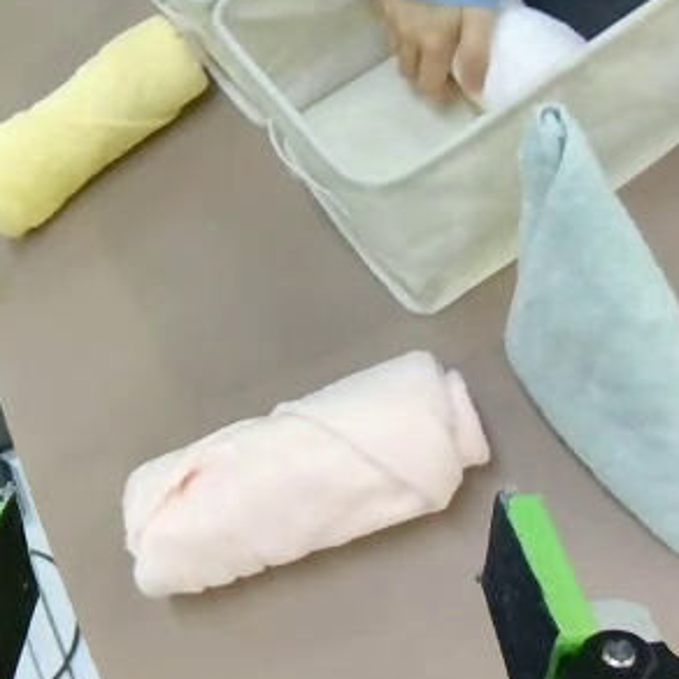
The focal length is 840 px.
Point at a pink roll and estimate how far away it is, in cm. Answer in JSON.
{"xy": [356, 459], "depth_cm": 44.4}
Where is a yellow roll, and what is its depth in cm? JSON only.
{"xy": [24, 163], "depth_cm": 67.2}
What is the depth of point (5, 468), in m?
0.785
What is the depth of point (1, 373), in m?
0.664
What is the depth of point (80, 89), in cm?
67.3
